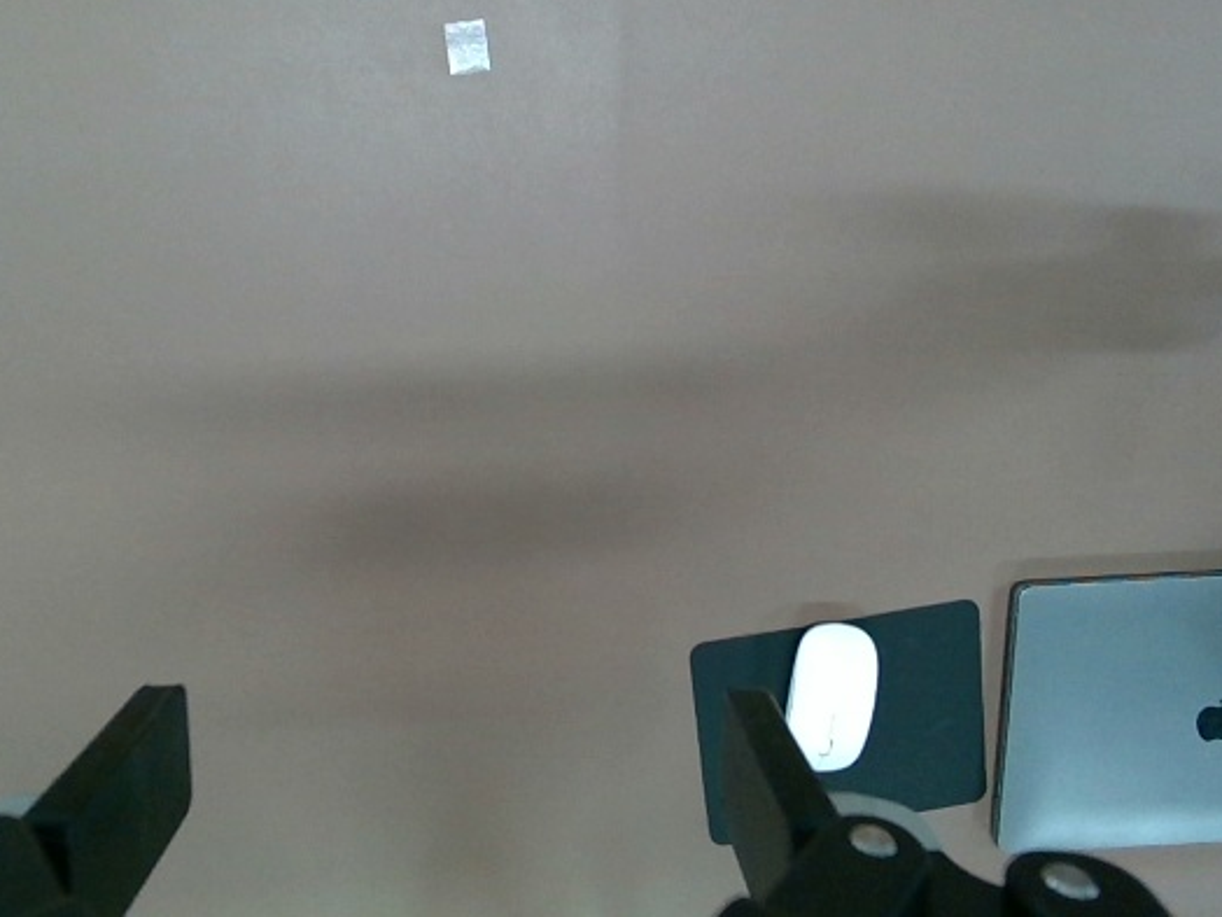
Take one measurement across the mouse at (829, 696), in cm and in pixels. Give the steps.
Actual size ≈ 6.4 cm
Opposite edges: (789, 690), (876, 705)
Size in pixels = sqrt((876 - 789)^2 + (705 - 690)^2) = 88 px
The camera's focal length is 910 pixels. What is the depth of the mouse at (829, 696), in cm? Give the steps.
Distance = focal length * actual size / size in pixels = 910 * 6.4 / 88 = 66.2 cm
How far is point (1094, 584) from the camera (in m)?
0.627
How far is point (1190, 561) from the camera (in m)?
0.633
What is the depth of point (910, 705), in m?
0.643
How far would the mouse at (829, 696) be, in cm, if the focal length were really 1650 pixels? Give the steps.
Distance = focal length * actual size / size in pixels = 1650 * 6.4 / 88 = 120.0 cm
